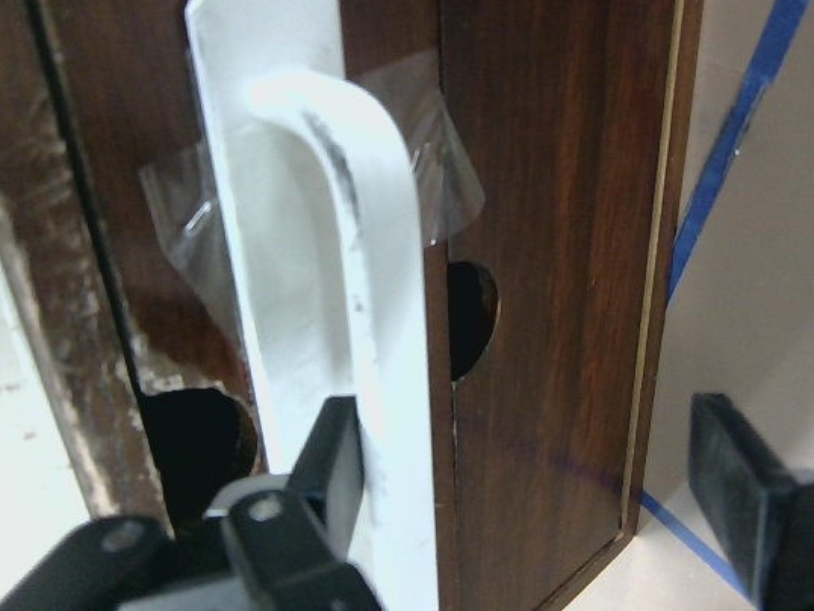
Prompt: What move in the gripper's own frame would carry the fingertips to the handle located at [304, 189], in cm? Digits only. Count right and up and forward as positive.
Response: [-4, 5, -1]

